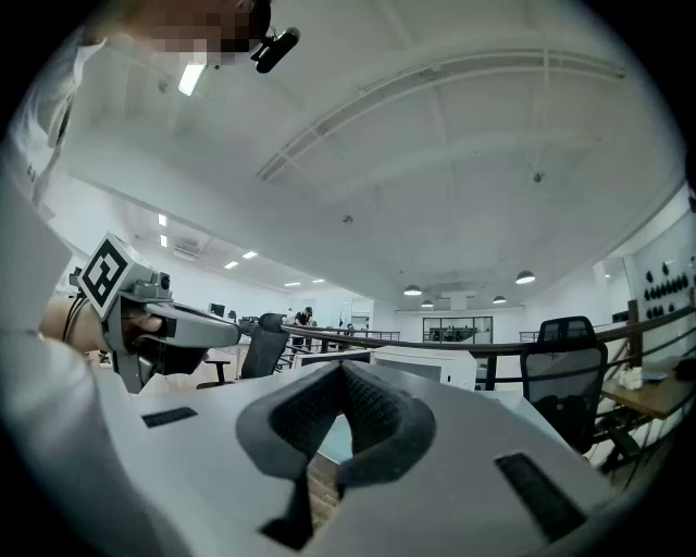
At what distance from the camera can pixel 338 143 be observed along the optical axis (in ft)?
6.574

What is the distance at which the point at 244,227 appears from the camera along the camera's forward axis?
2.328 meters

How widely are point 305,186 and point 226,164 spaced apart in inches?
53.62

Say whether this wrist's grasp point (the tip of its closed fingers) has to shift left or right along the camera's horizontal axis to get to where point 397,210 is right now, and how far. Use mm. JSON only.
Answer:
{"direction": "right", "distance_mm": 1109}

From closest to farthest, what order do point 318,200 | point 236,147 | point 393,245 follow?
point 236,147, point 318,200, point 393,245

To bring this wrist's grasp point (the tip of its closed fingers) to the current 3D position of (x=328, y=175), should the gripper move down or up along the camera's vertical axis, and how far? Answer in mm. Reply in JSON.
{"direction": "up", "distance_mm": 1842}

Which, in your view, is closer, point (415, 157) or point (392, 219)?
point (415, 157)

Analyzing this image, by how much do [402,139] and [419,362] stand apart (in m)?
2.722

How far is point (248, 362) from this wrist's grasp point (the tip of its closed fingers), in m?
1.671

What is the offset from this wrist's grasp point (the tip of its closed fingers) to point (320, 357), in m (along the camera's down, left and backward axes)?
(0.193, 0.074, -0.378)

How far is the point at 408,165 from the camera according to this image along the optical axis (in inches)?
88.81

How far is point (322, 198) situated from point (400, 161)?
1.581 meters

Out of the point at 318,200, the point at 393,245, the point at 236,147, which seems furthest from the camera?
the point at 393,245

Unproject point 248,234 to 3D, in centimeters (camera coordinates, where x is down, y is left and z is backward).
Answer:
(-73.2, 158.9, -240.0)

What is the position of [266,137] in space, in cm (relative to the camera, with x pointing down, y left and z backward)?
(-196.2, 109.3, -172.1)

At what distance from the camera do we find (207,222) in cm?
188.4

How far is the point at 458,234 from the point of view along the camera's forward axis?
360.3 cm

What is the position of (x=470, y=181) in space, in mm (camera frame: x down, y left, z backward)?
(-1743, -2202, -2244)

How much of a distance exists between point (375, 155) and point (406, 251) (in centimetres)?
302.2

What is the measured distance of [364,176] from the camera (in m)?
2.563

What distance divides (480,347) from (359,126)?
2.762m

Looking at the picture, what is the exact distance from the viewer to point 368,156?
219.1cm

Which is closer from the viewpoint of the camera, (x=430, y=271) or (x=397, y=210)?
(x=397, y=210)

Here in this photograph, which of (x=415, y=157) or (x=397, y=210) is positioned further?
(x=397, y=210)

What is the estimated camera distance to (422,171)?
2.322m

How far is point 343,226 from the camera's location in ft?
12.626

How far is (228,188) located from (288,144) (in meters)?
1.131
